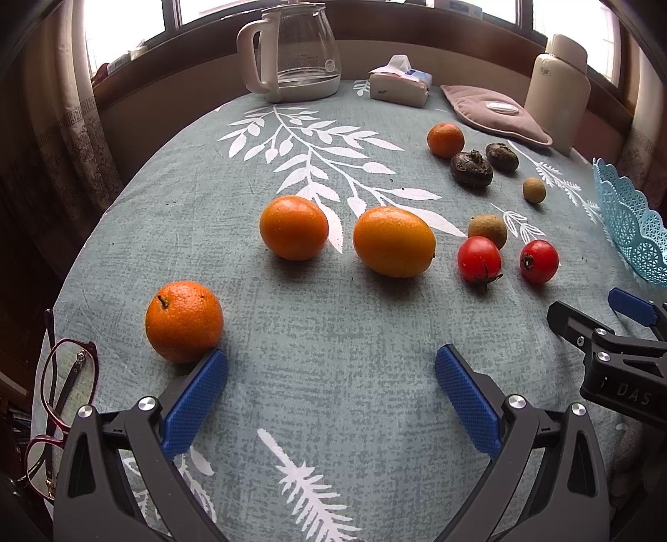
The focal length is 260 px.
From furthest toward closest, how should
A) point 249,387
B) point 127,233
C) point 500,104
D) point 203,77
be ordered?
1. point 203,77
2. point 500,104
3. point 127,233
4. point 249,387

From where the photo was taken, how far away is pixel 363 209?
17.7 centimetres

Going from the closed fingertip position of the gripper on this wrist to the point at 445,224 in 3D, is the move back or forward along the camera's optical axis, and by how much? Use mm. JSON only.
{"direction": "forward", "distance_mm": 36}

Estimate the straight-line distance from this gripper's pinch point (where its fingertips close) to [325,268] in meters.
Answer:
0.041

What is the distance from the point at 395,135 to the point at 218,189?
0.194 metres

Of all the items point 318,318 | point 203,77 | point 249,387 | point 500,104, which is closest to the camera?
point 249,387

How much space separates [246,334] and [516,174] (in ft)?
0.985

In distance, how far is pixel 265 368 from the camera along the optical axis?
10.9cm

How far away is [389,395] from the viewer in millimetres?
100

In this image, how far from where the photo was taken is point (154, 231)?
0.166 m

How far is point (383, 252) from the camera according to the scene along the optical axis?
0.124 meters

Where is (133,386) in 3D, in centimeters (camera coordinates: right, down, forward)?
(-10.6, 5.9, 9.7)

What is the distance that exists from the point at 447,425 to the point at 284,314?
0.094 metres

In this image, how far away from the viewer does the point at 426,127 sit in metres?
0.265

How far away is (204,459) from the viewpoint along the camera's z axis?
0.081 m

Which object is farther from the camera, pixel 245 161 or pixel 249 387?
pixel 245 161

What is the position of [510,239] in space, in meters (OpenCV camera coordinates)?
(0.134, -0.027, 0.156)

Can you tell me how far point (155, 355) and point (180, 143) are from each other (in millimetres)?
280

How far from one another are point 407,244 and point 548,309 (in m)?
0.105

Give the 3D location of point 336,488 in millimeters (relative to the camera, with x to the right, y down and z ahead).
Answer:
(2, 85, 76)

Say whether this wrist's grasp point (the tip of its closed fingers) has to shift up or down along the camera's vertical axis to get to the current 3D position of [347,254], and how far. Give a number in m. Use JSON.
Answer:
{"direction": "up", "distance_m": 0.047}

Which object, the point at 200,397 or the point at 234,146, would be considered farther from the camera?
the point at 234,146

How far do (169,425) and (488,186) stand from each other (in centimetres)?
27.4

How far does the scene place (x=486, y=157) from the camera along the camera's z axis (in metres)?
0.229

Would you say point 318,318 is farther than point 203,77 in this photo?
No

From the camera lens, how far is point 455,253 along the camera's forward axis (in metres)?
0.150

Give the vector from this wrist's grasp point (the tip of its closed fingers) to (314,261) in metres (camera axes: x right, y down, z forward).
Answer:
(-0.009, -0.043, 0.016)
